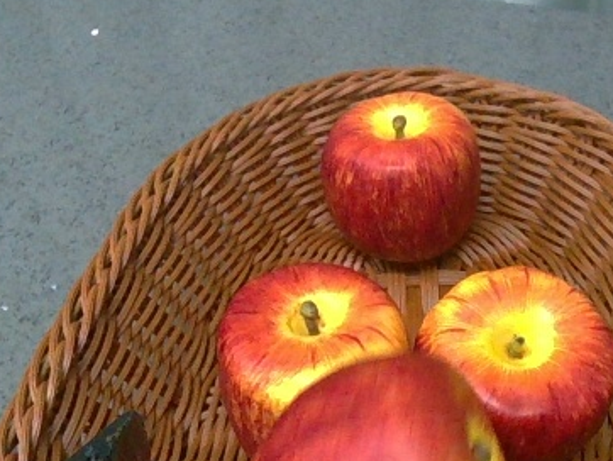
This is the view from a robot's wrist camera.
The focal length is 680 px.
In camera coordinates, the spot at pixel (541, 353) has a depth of 20.5 centimetres.
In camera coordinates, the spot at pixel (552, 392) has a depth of 19.4 centimetres.
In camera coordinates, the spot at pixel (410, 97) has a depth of 30.5 centimetres.
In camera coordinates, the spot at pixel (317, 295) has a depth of 23.7 centimetres.
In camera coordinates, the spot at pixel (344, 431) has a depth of 14.5 centimetres.
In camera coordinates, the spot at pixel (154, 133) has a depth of 43.6 centimetres.
